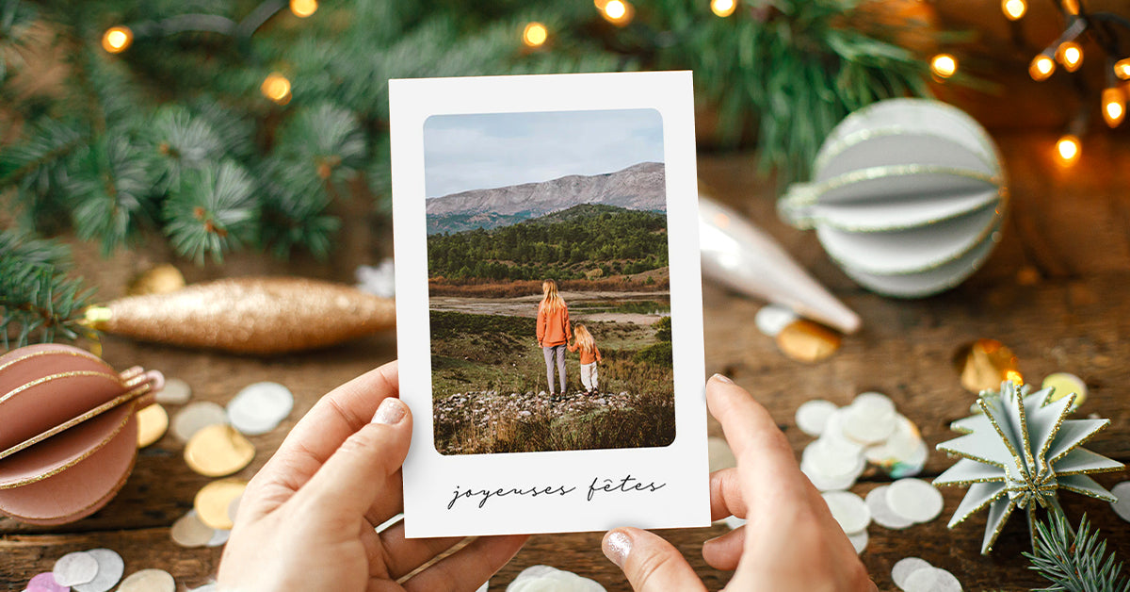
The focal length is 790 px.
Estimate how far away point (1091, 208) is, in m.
0.413
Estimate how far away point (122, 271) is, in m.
0.401
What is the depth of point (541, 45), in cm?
42.3
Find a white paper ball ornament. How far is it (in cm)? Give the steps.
Pixel: (904, 196)
Endpoints: (778, 207), (1006, 187)
Apparent size = sqrt((1006 - 778)**2 + (207 - 187)**2) = 229 px
Actual size ~ 10.4 cm
Distance = focal length * actual size / apparent size = 790 * 10.4 / 229 = 35.9 cm
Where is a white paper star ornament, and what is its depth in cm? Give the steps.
Pixel: (1022, 457)
Endpoints: (936, 485), (1109, 421)
Apparent size = sqrt((1109 - 936)**2 + (485 - 421)**2) = 184 px
Actual size ~ 6.7 cm
Distance = focal length * actual size / apparent size = 790 * 6.7 / 184 = 28.8 cm
